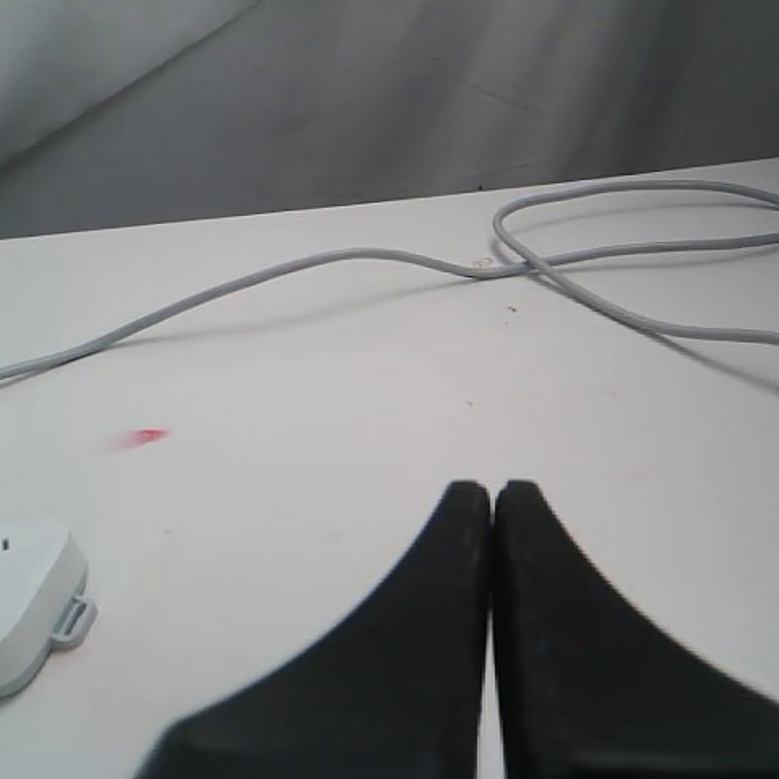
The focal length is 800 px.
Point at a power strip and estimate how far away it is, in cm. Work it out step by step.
Position in the image: (30, 609)
Edges: (29, 526), (29, 682)
Apparent size = 682 - 526 = 156 px
Physical size ≈ 6.0 cm
Depth = focal length * physical size / apparent size = 800 * 6.0 / 156 = 30.8 cm
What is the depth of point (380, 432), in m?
0.415
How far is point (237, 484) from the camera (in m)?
0.391
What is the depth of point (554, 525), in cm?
10.0
